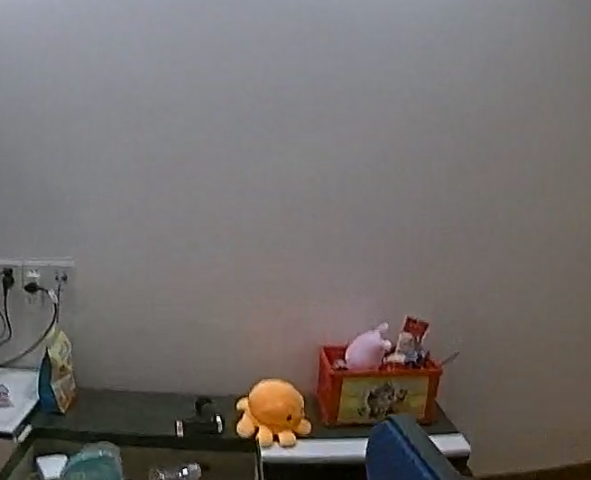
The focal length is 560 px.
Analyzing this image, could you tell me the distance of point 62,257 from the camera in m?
1.505

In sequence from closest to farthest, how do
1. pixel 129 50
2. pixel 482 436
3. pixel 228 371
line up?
pixel 129 50, pixel 228 371, pixel 482 436

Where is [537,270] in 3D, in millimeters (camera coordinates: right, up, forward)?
(806, -88, 1705)

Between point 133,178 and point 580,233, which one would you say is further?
point 580,233

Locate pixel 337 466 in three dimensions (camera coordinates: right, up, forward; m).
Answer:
(0.126, -0.545, 1.294)

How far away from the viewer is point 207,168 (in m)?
1.532

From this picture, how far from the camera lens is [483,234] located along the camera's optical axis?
1663 millimetres

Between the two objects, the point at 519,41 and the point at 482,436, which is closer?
the point at 519,41

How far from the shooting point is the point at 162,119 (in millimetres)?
1500

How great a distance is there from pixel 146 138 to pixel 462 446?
3.901ft

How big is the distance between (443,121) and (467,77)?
167 millimetres

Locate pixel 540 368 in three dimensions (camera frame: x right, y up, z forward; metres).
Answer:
(0.863, -0.412, 1.746)

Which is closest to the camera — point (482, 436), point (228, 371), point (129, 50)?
point (129, 50)

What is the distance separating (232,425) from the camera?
137.2cm

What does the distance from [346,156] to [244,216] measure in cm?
34.1

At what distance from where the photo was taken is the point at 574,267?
1.724 metres

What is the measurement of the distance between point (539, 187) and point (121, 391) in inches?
57.15

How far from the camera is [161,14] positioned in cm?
146.7

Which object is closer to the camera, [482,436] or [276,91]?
[276,91]

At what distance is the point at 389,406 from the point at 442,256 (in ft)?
1.559

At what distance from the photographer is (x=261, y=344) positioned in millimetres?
1608

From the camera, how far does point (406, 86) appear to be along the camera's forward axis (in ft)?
5.195

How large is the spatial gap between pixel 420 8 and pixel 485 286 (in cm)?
85.1
